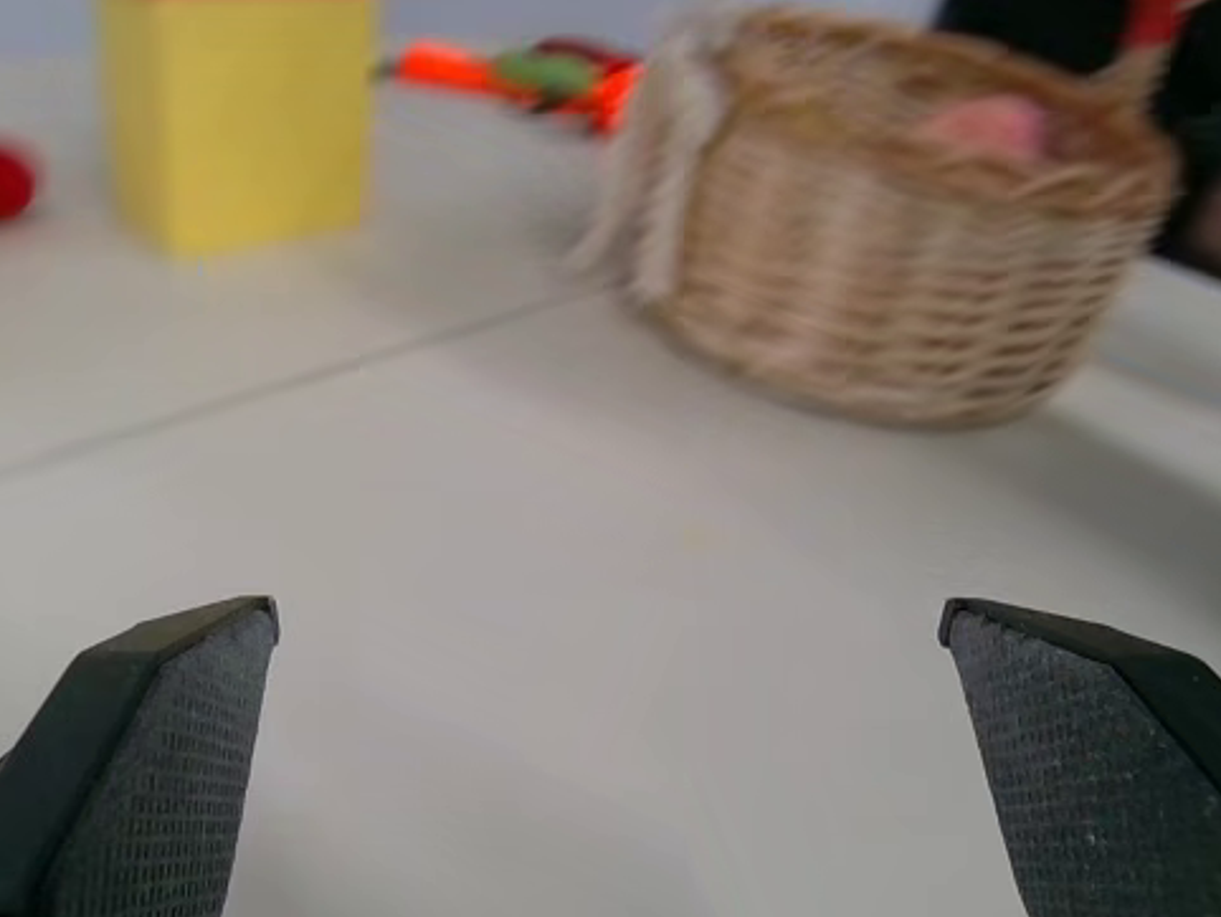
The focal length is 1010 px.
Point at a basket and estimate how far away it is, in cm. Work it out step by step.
Position in the image: (903, 234)
Edge pixels: (621, 114), (1168, 209)
Span in the image = sqrt((1168 - 621)**2 + (209 - 114)**2) = 555 px
Physical span ~ 19.6 cm
Depth = focal length * physical span / span in the image = 1010 * 19.6 / 555 = 35.7 cm
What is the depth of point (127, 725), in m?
0.07
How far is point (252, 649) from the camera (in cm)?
9.9
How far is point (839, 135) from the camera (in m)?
0.32
